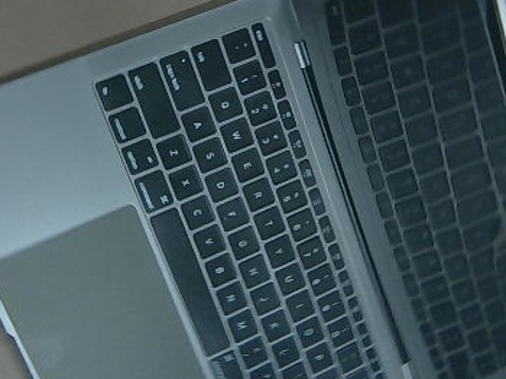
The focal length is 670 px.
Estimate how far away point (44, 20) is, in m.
0.361
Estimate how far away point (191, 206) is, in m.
0.392
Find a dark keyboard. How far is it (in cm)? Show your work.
Pixel: (201, 119)
Opposite edges: (176, 285), (331, 226)
Apparent size = √((331 - 176)² + (285 - 226)²) = 166 px
Physical size ≈ 10.2 cm
Depth = focal length × physical size / apparent size = 670 × 10.2 / 166 = 41.2 cm
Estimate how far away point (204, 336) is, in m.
0.405
